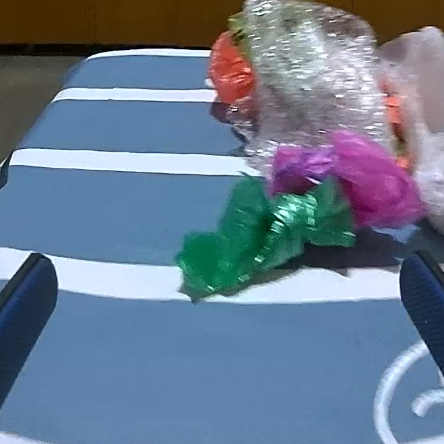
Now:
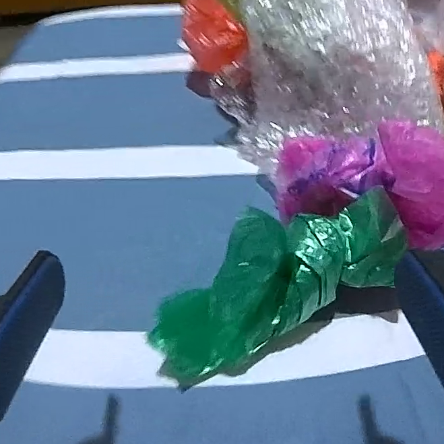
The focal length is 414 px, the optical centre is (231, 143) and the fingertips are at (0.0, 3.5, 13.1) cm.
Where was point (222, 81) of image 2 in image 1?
[235, 109]
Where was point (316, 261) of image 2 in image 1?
[288, 219]
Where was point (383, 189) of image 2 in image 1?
[336, 178]
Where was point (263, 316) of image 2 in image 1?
[249, 255]
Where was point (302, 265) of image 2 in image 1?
[277, 220]
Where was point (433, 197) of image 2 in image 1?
[371, 185]
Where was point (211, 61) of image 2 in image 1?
[229, 95]
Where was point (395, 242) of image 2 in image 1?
[343, 214]
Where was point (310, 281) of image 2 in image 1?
[282, 232]
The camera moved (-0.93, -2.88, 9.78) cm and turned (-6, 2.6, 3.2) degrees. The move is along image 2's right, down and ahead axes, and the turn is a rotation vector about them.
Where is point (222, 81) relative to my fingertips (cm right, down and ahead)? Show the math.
Same point in image 1: (235, 109)
Lens distortion: small
Without the rotation = (235, 109) rotated by (6, -2.6, -3.2) degrees = (213, 65)
Parallax in y = 65 - 81 = -16 px
Pixels from centre = 65 - 143 = -78 px
Depth = (focal length * move down - pixels from centre * move ahead) / parallax = (414 * (-2.88) - (-78) * 9.78) / (-16) = (-1192.32 - (-762.84)) / (-16) = -429.48 / (-16) = 26.8 cm
Right of the camera = (x - centre x) * depth / focal length = (222 - 231) * 26.8 / 414 = -0.6 cm
Down from the camera = (y - centre y) * depth / focal length = (81 - 143) * 26.8 / 414 = -4.0 cm
From the fingertips = (right, down, depth) - fingertips = (-0.6, -4.0, 26.8) - (0.0, 3.5, 13.1) = (-0.6, -7.5, 13.7) cm
Between the fingers? no
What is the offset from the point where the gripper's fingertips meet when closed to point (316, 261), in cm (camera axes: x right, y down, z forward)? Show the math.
Same point in image 1: (288, 219)
Lens distortion: small
Without the rotation = (288, 219) rotated by (6, -2.6, -3.2) degrees = (271, 172)
Parallax in y = 172 - 261 = -89 px
Pixels from centre = 172 - 143 = 29 px
Depth = (focal length * move down - pixels from centre * move ahead) / parallax = (414 * (-2.88) - 29 * 9.78) / (-89) = (-1192.32 - 283.62) / (-89) = -1475.94 / (-89) = 16.6 cm
Right of the camera ≈ 3.5 cm
Down from the camera ≈ 4.9 cm
From the fingertips = (right, down, depth) - fingertips = (3.5, 4.9, 16.6) - (0.0, 3.5, 13.1) = (3.5, 1.4, 3.5) cm
Between the fingers? no
